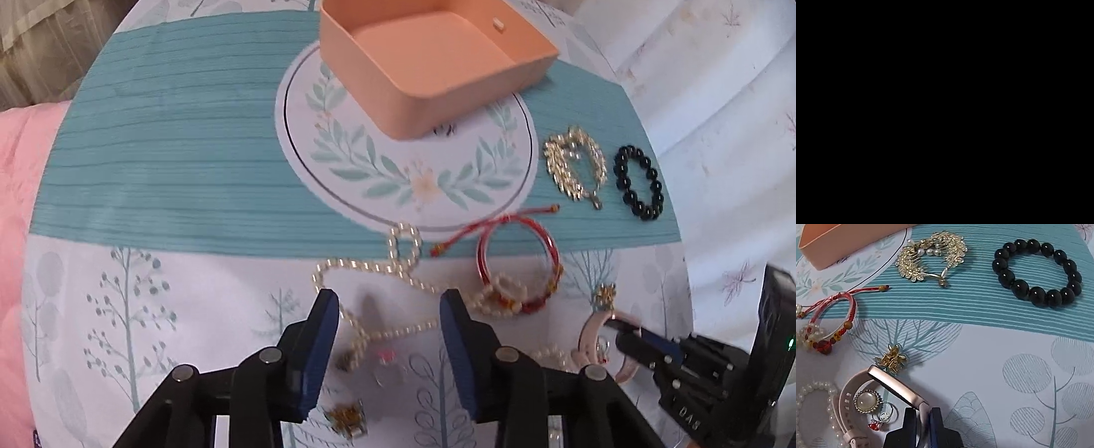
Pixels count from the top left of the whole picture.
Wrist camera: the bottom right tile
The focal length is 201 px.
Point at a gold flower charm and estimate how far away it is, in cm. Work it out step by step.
Position in the image: (892, 360)
Opposite edges: (885, 352), (901, 368)
Apparent size = √((901 − 885)² + (368 − 352)²) = 23 px
Actual size ≈ 1.6 cm
Depth = focal length × actual size / apparent size = 201 × 1.6 / 23 = 14.0 cm
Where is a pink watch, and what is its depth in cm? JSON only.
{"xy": [897, 386], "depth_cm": 12.9}
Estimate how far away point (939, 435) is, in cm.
9.3
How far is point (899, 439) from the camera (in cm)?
9.0
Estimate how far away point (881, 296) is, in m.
0.18
